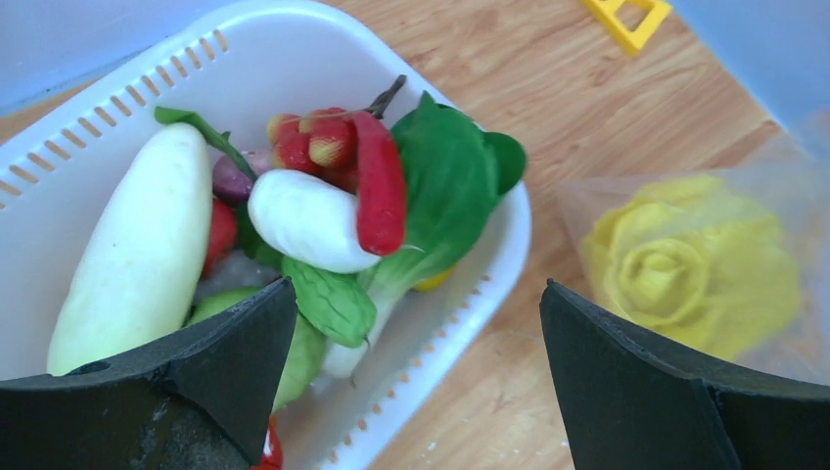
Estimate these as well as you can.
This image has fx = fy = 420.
Distance of the long red pepper at 382,185 from the gripper fingertips?
Answer:
approx. 12.2 centimetres
How far does the white radish at 125,308 sit from the gripper fingertips?
Answer:
approx. 20.6 centimetres
